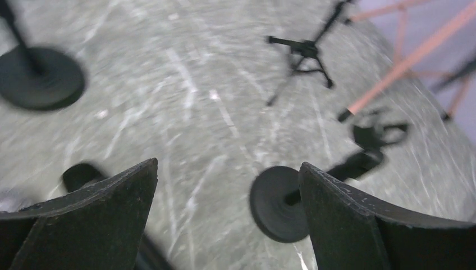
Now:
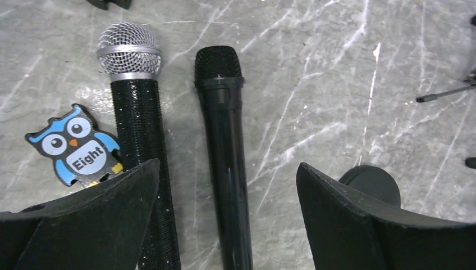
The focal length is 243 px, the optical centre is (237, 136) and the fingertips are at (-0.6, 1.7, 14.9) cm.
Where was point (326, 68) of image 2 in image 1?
[182, 128]
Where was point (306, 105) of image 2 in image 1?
[182, 161]
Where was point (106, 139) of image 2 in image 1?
out of view
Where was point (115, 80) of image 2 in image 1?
out of view
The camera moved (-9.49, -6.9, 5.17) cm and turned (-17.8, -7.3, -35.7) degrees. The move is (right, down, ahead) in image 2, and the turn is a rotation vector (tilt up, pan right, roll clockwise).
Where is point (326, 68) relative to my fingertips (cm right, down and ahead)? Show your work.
In image 1: (182, 128)
Lens distortion: small
Without the rotation = (182, 128) rotated by (17.8, 7.3, 35.7) degrees = (249, 31)
Parallax in x = 249 - 326 = -77 px
Pixels from centre = 249 - 237 = 12 px
Depth = (focal length × move right - pixels from centre × move ahead) / parallax = (243 × (-9.49) - 12 × 5.17) / (-77) = (-2306.07 - 62.04) / (-77) = -2368.11 / (-77) = 30.8 cm
Right of the camera = (x - centre x) × depth / focal length = (326 - 237) × 30.8 / 243 = 11.3 cm
Down from the camera = (y - centre y) × depth / focal length = (68 - 136) × 30.8 / 243 = -8.6 cm
Offset = (right, down, depth) - fingertips = (11.3, -8.6, 30.8) - (-0.6, 1.7, 14.9) = (11.9, -10.3, 15.9) cm
Between the fingers? no
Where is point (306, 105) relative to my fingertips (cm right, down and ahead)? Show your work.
In image 1: (182, 161)
Lens distortion: small
Without the rotation = (182, 161) rotated by (17.8, 7.3, 35.7) degrees = (230, 61)
Parallax in x = 230 - 306 = -76 px
Pixels from centre = 230 - 237 = -7 px
Depth = (focal length × move right - pixels from centre × move ahead) / parallax = (243 × (-9.49) - (-7) × 5.17) / (-76) = (-2306.07 - (-36.19)) / (-76) = -2269.88 / (-76) = 29.9 cm
Right of the camera = (x - centre x) × depth / focal length = (306 - 237) × 29.9 / 243 = 8.5 cm
Down from the camera = (y - centre y) × depth / focal length = (105 - 136) × 29.9 / 243 = -3.8 cm
Offset = (right, down, depth) - fingertips = (8.5, -3.8, 29.9) - (-0.6, 1.7, 14.9) = (9.1, -5.5, 15.0) cm
Between the fingers? no
